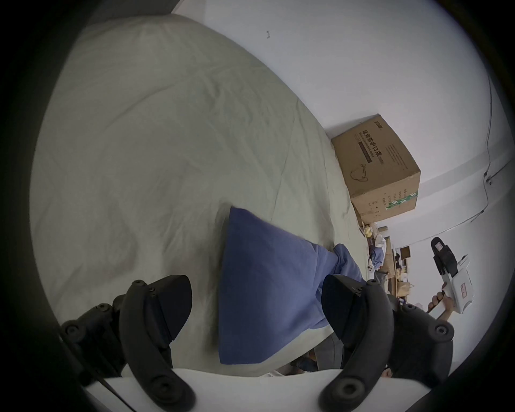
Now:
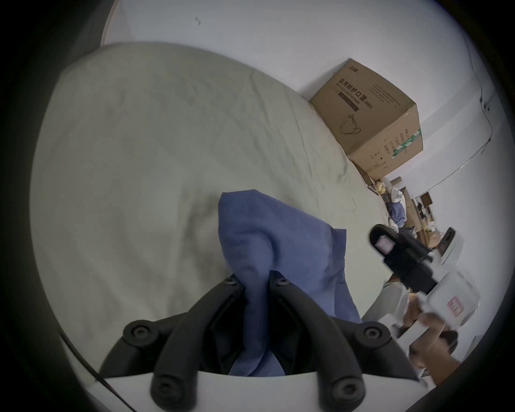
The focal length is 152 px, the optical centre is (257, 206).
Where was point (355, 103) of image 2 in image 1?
[370, 156]
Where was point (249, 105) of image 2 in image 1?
[299, 138]
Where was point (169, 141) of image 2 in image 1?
[259, 154]
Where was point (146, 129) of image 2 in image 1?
[243, 134]
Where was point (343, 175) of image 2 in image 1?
[346, 214]
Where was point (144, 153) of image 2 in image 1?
[245, 157]
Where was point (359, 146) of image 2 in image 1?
[362, 193]
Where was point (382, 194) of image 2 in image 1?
[368, 237]
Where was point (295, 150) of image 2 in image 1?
[322, 187]
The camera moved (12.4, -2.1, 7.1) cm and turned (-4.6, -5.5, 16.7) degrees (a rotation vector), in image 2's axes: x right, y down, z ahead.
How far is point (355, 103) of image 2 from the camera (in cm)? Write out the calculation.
Same point in image 1: (370, 156)
Lens distortion: too large to triangulate
Depth ≈ 61.4 cm
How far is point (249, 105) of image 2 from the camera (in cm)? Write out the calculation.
Same point in image 1: (299, 138)
Lens distortion: too large to triangulate
Depth ≈ 34.2 cm
